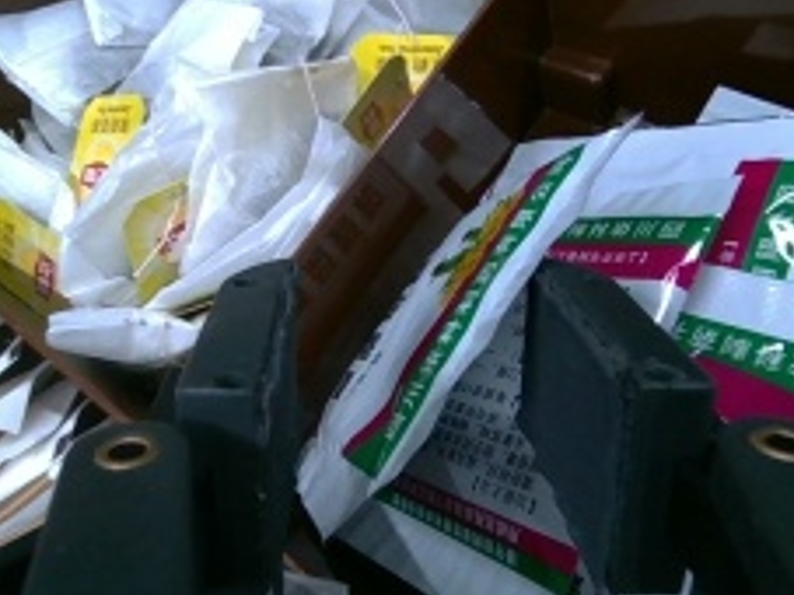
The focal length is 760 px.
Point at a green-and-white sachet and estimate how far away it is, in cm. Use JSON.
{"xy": [480, 302], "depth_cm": 13.0}
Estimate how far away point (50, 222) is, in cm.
17.3
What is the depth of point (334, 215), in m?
0.141
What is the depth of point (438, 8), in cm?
17.2
